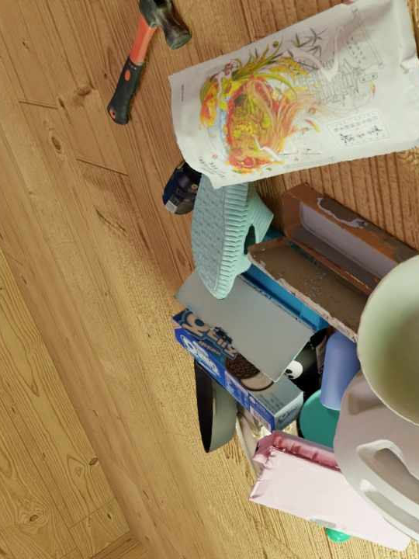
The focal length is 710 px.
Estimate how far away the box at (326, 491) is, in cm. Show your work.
Opposite edges: (255, 482), (410, 538)
True size ≈ 21.8 cm
Apparent size = √((410 − 255)² + (538 − 482)²) = 165 px
Distance = focal length × true size ÷ apparent size = 710 × 21.8 ÷ 165 = 93.8 cm
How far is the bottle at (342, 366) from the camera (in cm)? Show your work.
Opposite edges: (344, 335), (335, 410)
True size ≈ 9.6 cm
Apparent size = √((344 − 335)² + (410 − 335)²) = 76 px
Distance = focal length × true size ÷ apparent size = 710 × 9.6 ÷ 76 = 89.7 cm
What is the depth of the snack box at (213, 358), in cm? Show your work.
Opposite edges: (174, 315), (295, 419)
True size ≈ 22.5 cm
Apparent size = √((295 − 174)² + (419 − 315)²) = 160 px
Distance = focal length × true size ÷ apparent size = 710 × 22.5 ÷ 160 = 99.8 cm
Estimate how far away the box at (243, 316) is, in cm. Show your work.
Opposite edges: (192, 271), (296, 355)
True size ≈ 18.5 cm
Apparent size = √((296 − 192)² + (355 − 271)²) = 134 px
Distance = focal length × true size ÷ apparent size = 710 × 18.5 ÷ 134 = 98.0 cm
